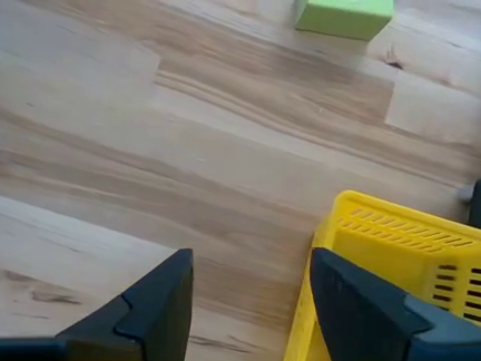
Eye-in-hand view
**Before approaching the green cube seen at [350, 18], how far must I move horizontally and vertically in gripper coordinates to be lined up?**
Right: 7.9 centimeters and up: 8.8 centimeters.

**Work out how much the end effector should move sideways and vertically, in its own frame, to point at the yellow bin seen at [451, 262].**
Right: 14.4 centimeters and down: 6.8 centimeters.

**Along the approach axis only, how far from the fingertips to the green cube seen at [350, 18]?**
18.6 centimeters.

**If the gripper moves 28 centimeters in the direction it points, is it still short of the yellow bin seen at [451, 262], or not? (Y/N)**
N.

